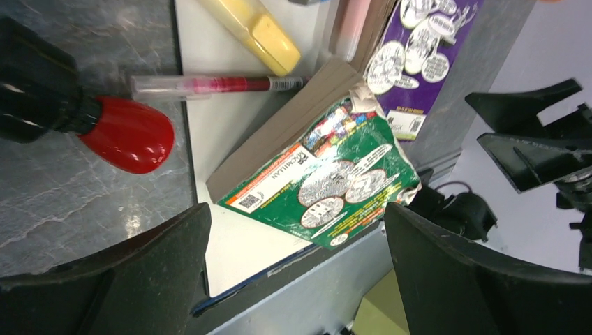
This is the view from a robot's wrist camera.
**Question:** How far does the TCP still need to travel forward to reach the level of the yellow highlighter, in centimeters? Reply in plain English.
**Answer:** In the gripper's forward direction, the gap from the tips to the yellow highlighter measures 8.3 centimeters.

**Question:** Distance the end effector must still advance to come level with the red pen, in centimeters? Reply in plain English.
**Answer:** The gripper's remaining advance to be level with the red pen is 5.6 centimeters.

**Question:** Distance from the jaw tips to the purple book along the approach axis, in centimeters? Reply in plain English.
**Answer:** Only counting the approach direction, the purple book is forward of the fingertip plane by 16.5 centimeters.

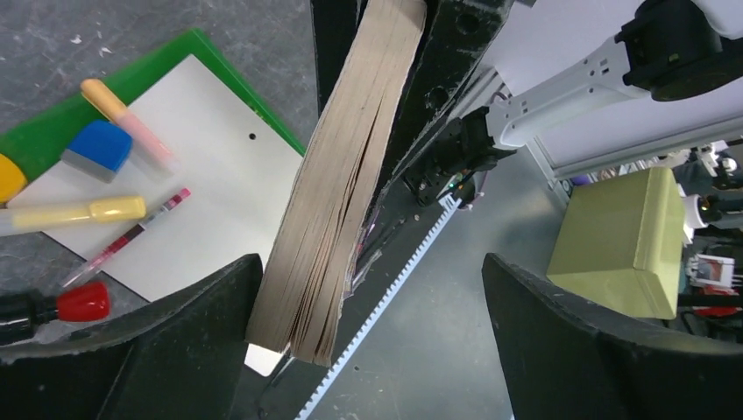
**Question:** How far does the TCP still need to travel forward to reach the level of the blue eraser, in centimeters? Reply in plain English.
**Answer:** In the gripper's forward direction, the gap from the tips to the blue eraser measures 19.4 centimeters.

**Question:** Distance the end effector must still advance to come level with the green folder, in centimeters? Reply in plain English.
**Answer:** The gripper's remaining advance to be level with the green folder is 20.0 centimeters.

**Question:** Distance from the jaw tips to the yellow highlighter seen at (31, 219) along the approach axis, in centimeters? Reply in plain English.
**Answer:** Only counting the approach direction, the yellow highlighter seen at (31, 219) is forward of the fingertip plane by 13.0 centimeters.

